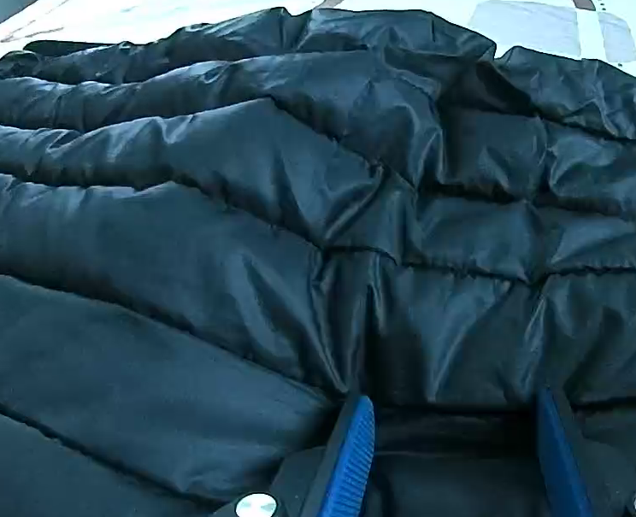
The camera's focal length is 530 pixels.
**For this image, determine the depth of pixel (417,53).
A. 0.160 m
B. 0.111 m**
A. 0.160 m

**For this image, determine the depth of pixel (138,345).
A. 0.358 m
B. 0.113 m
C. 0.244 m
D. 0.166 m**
B. 0.113 m

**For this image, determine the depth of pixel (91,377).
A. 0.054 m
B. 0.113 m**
B. 0.113 m

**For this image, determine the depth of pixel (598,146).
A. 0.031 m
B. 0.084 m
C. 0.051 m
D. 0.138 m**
D. 0.138 m

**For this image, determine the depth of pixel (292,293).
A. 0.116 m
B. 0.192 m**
A. 0.116 m

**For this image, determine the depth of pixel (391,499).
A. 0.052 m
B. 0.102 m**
B. 0.102 m

